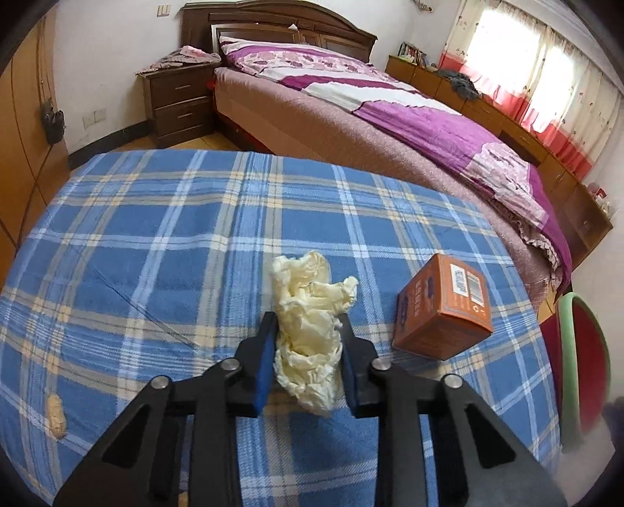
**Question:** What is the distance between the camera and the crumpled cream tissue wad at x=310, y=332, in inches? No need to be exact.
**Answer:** 4 inches

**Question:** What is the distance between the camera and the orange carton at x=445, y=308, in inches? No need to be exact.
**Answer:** 4 inches

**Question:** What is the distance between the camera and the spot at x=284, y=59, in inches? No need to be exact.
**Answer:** 44 inches

